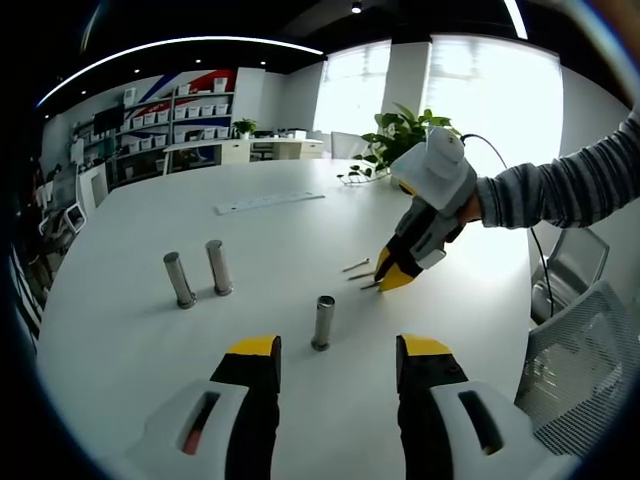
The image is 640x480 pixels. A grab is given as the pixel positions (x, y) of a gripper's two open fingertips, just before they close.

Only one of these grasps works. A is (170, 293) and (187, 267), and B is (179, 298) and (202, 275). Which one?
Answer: A

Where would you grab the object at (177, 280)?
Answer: [[162, 286], [194, 274]]

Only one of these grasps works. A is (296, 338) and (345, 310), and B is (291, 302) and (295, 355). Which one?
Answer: A

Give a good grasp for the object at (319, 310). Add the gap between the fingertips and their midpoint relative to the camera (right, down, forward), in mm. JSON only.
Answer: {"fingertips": [[303, 320], [342, 327]], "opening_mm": 35, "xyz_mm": [-10, 70, 177]}

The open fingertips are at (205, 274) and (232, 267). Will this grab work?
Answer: Yes

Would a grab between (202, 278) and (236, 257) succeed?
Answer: Yes

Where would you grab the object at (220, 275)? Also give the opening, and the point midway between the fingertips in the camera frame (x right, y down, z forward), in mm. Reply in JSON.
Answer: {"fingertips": [[201, 271], [235, 263]], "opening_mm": 43, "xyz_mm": [-132, 26, 216]}

